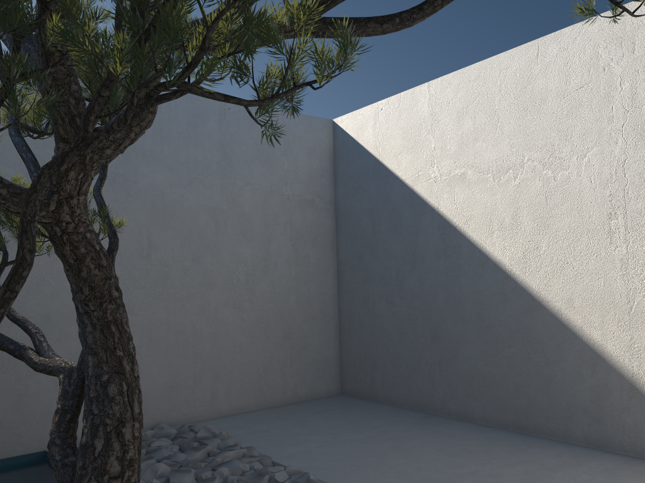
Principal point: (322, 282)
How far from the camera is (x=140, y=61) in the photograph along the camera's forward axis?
68 cm

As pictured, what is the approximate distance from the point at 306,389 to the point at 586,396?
100 inches

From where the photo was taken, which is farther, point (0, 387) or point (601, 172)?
point (0, 387)

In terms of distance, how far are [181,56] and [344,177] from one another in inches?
130

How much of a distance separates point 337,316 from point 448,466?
2456mm

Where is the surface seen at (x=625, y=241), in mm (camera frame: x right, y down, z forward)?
(1852, -245, 3409)

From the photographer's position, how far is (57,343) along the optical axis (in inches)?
157

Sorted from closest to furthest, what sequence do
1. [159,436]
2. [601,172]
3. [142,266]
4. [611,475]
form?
1. [611,475]
2. [601,172]
3. [159,436]
4. [142,266]

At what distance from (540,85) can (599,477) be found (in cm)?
254

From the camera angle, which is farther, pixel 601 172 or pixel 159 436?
pixel 159 436

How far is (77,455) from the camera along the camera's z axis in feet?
4.38

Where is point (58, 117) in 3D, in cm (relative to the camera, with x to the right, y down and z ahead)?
(-57, -35, 120)

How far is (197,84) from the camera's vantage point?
28.0 inches

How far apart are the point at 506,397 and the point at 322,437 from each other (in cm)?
138

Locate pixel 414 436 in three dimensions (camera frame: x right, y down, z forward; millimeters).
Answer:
(654, 1108, 3977)

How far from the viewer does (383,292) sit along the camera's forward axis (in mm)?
5066

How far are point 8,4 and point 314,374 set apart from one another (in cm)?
484

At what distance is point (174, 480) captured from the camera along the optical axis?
3145mm

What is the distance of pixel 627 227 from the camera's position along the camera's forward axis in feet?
11.1

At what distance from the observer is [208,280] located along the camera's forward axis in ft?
15.5

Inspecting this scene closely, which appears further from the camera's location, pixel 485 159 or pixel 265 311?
pixel 265 311

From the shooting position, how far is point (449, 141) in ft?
14.6

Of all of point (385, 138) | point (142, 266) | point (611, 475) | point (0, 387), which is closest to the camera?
point (611, 475)
